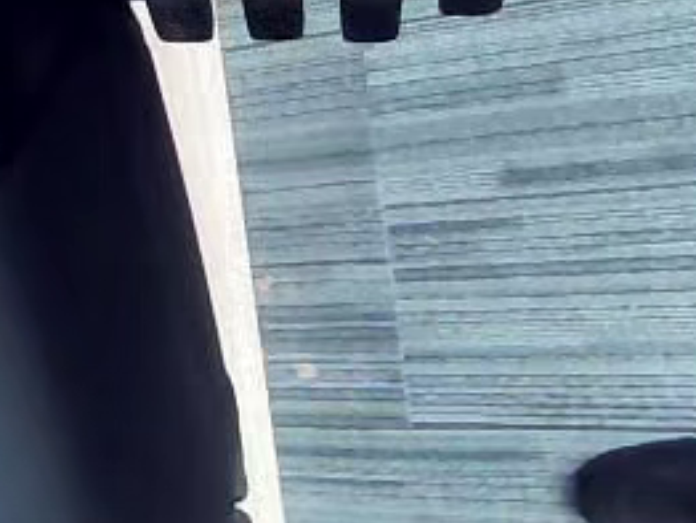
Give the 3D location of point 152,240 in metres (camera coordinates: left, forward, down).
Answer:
(0.016, 0.067, -0.002)

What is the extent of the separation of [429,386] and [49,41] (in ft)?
2.011

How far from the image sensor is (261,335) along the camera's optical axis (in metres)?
0.674

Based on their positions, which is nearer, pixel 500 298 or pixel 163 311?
pixel 163 311

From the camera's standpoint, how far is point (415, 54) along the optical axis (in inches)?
22.89

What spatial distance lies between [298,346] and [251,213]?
115 mm

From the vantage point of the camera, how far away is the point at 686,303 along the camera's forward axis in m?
0.586

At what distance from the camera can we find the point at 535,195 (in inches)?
23.23

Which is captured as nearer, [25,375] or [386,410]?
[25,375]

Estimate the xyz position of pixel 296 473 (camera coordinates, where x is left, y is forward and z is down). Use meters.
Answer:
(0.044, 0.701, 0.174)

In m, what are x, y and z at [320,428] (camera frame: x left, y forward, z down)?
(0.024, 0.685, 0.135)

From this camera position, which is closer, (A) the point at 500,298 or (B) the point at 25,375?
(B) the point at 25,375

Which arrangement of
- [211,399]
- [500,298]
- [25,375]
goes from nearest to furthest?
1. [25,375]
2. [211,399]
3. [500,298]

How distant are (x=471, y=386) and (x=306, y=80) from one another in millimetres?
265

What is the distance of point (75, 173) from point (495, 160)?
0.552m

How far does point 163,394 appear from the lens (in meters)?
0.068

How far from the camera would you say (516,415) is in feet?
2.101

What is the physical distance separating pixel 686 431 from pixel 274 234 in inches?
12.93

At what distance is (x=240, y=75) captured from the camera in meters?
0.617

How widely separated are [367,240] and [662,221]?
20.8 centimetres

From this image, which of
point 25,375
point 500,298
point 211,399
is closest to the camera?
point 25,375

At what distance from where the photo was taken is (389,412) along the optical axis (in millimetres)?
665

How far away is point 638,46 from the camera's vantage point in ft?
1.787
